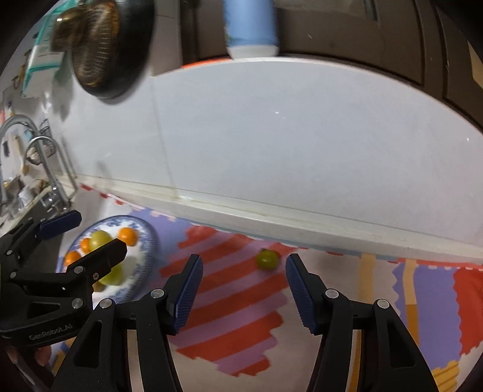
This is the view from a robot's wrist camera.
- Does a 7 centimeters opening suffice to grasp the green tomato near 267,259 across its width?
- yes
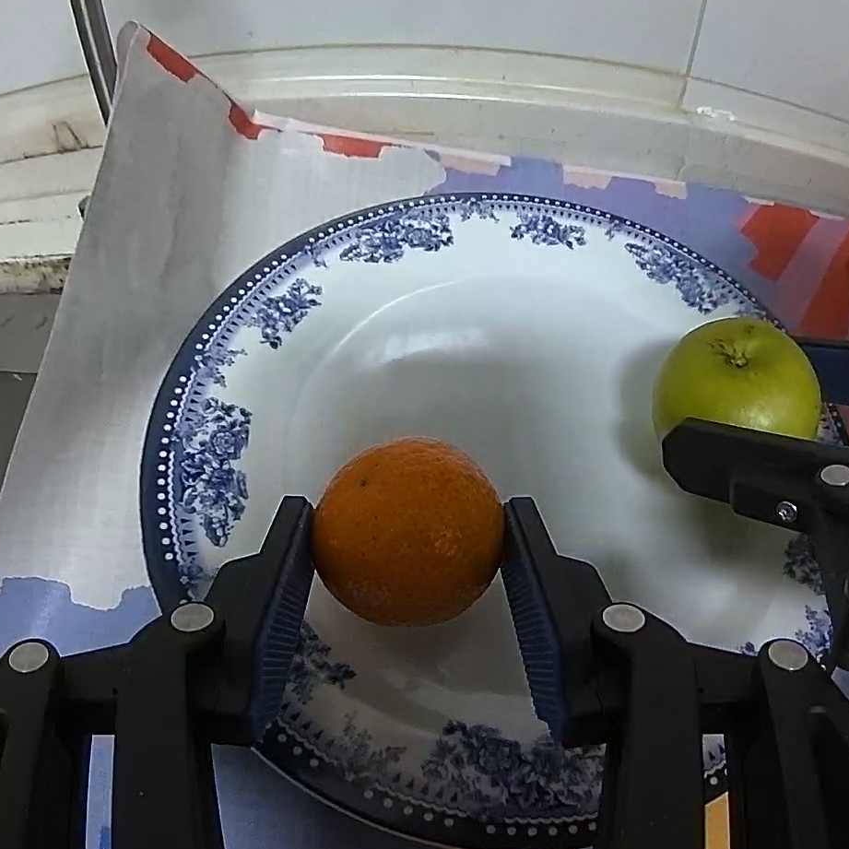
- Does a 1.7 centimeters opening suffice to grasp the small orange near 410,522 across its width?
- no
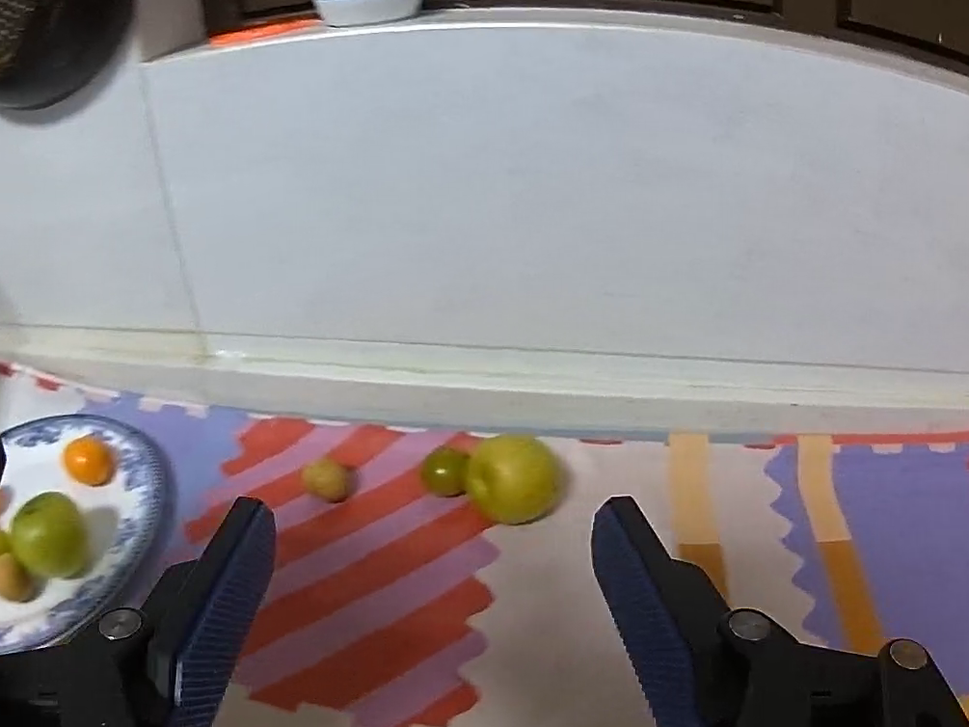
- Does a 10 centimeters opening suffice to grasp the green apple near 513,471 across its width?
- yes
